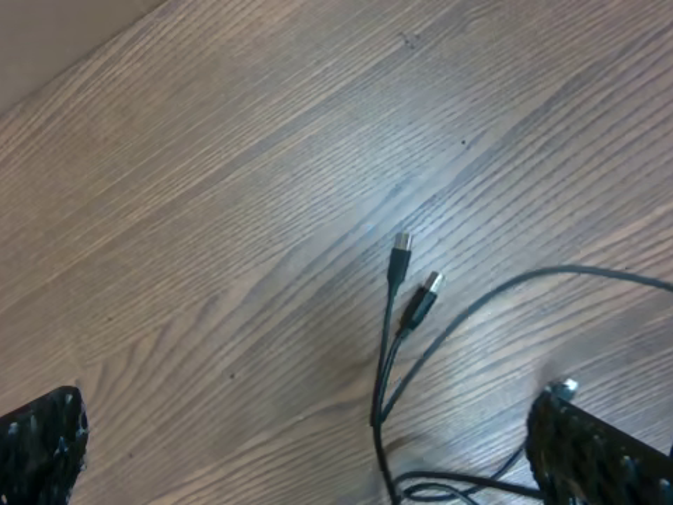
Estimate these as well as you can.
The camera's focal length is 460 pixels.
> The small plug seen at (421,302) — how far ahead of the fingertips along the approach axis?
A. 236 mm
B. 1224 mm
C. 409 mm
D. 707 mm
A
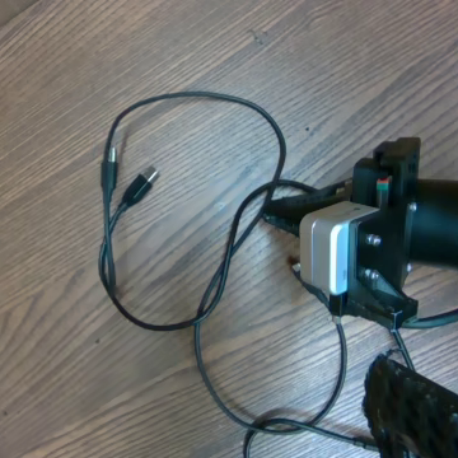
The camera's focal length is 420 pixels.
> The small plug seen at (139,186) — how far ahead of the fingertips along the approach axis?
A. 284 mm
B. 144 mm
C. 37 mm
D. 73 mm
A
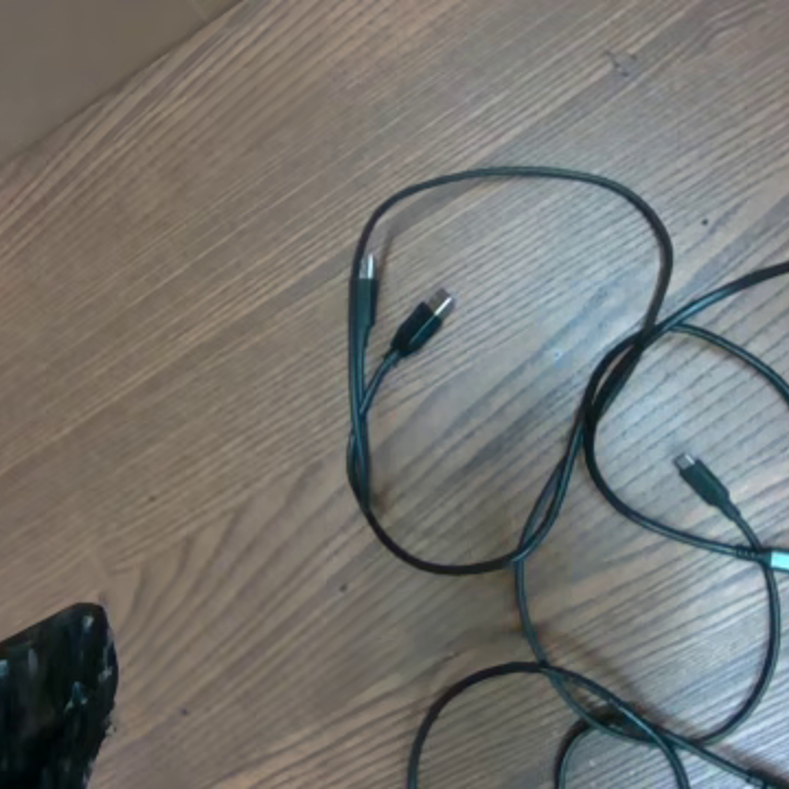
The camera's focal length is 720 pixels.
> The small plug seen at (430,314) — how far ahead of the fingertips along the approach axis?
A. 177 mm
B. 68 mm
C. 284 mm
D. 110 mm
C
